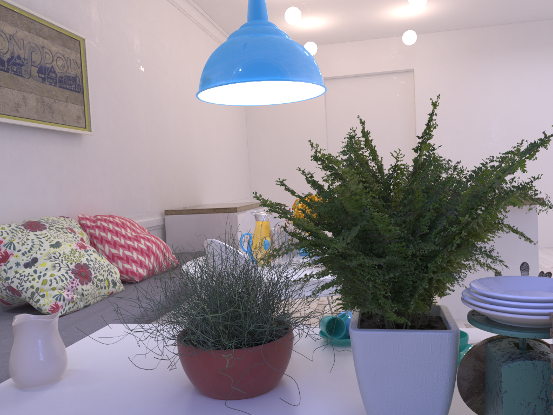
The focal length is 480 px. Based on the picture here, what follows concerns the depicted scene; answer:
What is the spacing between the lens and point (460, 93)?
20.9ft

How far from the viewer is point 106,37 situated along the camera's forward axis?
3.42m

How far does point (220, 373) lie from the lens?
0.88 m

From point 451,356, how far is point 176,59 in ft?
14.5

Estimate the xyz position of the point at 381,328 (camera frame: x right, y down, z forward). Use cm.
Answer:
(17, 20, 78)

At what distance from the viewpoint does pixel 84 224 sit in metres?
2.86

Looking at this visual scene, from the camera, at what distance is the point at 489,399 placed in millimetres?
696

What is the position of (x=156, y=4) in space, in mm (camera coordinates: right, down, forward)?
(-1062, -1805, 4250)

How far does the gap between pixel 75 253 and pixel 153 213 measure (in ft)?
5.58

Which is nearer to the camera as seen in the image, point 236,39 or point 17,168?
point 236,39

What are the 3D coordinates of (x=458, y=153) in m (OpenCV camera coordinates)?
(2.44, -0.72, 6.43)

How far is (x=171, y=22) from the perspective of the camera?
454cm

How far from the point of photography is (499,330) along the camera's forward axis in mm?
607

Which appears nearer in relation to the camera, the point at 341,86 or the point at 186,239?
the point at 186,239

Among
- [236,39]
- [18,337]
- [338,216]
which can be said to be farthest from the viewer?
[236,39]

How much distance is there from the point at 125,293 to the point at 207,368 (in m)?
1.81

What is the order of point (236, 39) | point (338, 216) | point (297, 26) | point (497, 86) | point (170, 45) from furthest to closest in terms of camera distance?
point (497, 86)
point (297, 26)
point (170, 45)
point (236, 39)
point (338, 216)

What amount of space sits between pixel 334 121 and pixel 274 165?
106 cm

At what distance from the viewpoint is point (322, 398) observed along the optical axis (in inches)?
35.3

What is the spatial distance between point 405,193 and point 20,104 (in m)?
2.38

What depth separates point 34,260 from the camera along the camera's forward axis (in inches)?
85.8

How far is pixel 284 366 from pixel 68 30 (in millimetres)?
2713

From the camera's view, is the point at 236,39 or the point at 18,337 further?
the point at 236,39
